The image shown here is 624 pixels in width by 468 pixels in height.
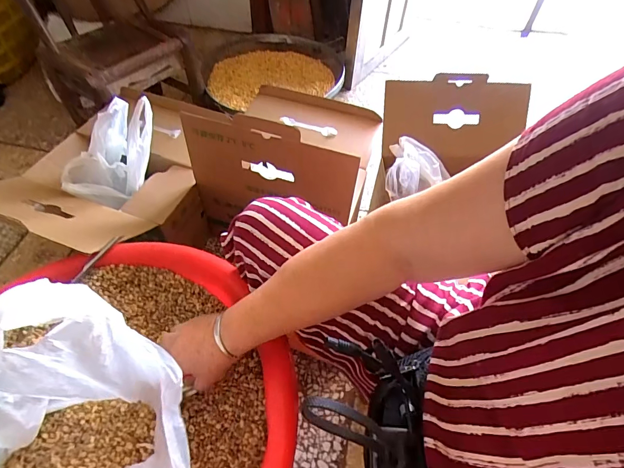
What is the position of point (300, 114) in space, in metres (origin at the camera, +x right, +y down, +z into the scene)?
(-0.035, -0.367, 1.126)

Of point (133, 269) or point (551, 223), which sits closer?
point (551, 223)

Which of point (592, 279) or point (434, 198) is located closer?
point (592, 279)

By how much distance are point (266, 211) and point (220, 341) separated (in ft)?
0.538

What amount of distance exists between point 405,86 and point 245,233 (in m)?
0.648

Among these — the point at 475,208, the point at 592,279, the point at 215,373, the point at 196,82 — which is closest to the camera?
the point at 592,279

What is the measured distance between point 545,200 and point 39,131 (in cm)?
159.6

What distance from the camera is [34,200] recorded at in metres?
0.768

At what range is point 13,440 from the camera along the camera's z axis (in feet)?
1.442

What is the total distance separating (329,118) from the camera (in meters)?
1.097

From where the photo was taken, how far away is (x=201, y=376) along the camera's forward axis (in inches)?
17.28

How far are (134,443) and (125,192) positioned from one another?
2.014 ft

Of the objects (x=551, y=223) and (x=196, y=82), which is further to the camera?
(x=196, y=82)

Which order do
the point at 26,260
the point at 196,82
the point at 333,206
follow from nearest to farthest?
the point at 333,206 → the point at 26,260 → the point at 196,82

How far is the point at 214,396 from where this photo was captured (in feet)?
1.738

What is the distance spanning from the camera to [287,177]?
0.776 m

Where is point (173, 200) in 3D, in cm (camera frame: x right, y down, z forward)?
(-34.2, -8.3, 90.7)

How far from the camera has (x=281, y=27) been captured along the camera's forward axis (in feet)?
5.945

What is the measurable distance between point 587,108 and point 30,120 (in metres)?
1.648

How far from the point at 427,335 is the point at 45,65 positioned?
1.307m

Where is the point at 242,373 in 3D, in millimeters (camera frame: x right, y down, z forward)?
(-104, 208, 545)

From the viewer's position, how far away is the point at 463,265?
1.041 ft

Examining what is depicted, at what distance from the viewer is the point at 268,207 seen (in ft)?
1.509
